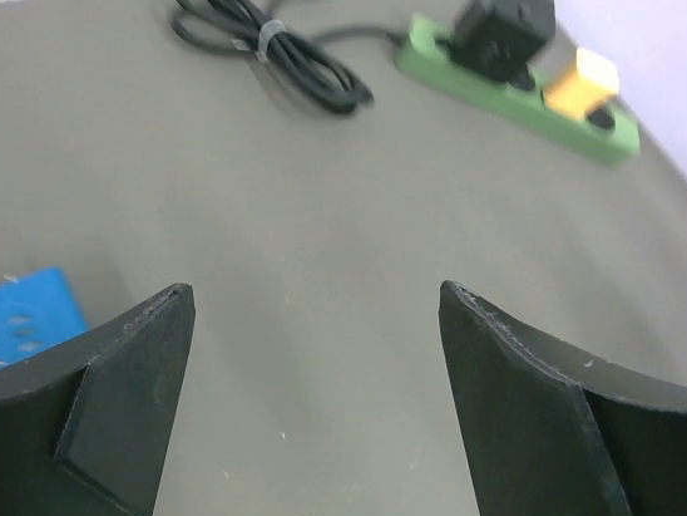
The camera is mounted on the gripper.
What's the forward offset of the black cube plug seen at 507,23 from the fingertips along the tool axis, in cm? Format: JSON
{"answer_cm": 28.6}
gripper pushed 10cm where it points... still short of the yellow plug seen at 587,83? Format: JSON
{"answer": true}
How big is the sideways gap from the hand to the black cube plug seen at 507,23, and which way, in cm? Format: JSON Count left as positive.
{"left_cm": -14.8}
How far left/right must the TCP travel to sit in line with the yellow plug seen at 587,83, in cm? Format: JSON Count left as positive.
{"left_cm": -23.2}
